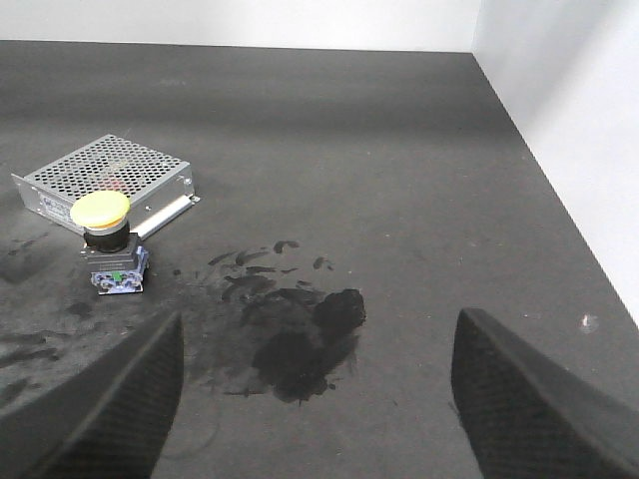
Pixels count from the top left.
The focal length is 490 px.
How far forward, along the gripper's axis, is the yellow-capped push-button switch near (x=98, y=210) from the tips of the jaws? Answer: 0.223 m ahead.
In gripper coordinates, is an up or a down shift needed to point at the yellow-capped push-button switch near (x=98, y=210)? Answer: Move the gripper down.
